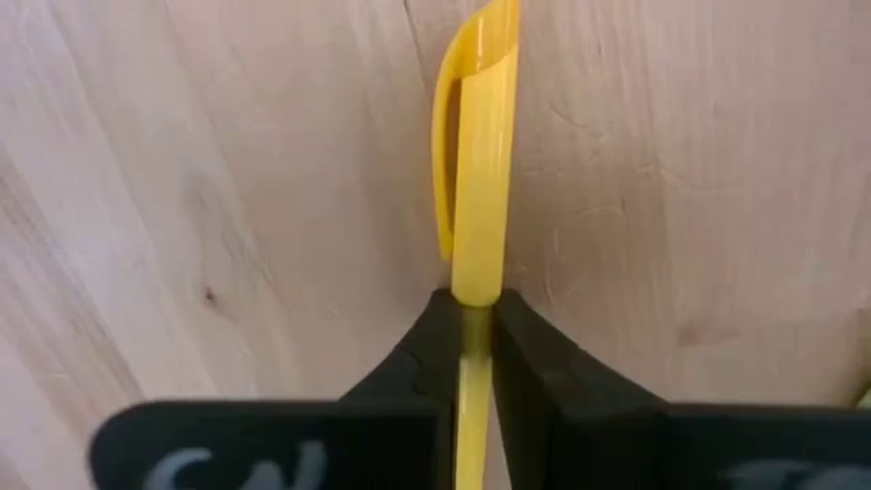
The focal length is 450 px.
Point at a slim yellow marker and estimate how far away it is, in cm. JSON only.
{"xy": [479, 66], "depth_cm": 8.3}
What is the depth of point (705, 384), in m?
0.109
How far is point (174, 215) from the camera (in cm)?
9.4
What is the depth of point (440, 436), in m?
0.041
